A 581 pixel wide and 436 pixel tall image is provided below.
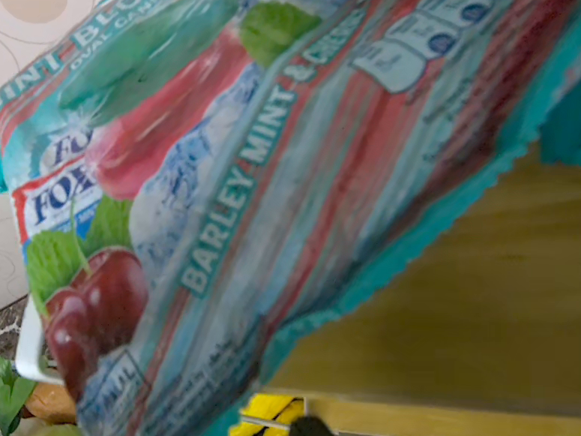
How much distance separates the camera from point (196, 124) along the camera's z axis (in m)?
0.099

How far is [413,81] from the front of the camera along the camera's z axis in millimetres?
98

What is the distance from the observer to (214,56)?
4.23 inches

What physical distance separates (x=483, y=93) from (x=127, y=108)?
0.068m

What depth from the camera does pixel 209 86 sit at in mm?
103

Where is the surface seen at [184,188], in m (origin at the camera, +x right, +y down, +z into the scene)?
(-0.020, -0.005, 0.092)

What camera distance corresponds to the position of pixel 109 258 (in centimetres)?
9.0

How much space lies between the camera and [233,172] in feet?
0.298

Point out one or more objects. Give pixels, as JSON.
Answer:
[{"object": "teal candy packet", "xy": [245, 195]}]

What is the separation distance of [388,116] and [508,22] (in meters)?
0.029

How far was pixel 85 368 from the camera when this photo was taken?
84mm

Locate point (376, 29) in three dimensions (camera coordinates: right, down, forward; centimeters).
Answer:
(1.6, -3.6, 10.7)

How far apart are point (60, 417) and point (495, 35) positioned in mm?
573

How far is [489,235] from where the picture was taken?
0.400ft

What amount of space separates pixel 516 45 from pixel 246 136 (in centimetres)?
4.9
